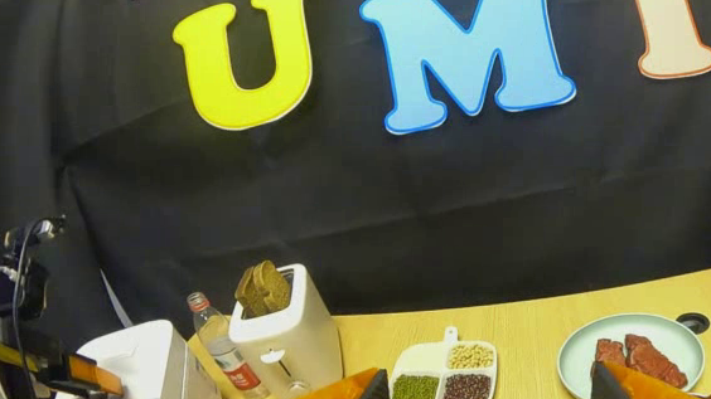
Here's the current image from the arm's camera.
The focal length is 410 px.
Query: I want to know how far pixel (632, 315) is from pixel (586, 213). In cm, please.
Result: 25.3 cm
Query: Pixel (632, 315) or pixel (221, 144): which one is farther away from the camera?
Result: Pixel (221, 144)
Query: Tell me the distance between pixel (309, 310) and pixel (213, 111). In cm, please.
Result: 48.9 cm
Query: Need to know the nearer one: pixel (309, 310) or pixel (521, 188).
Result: Pixel (309, 310)
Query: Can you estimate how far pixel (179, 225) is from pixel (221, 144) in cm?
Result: 25.0 cm
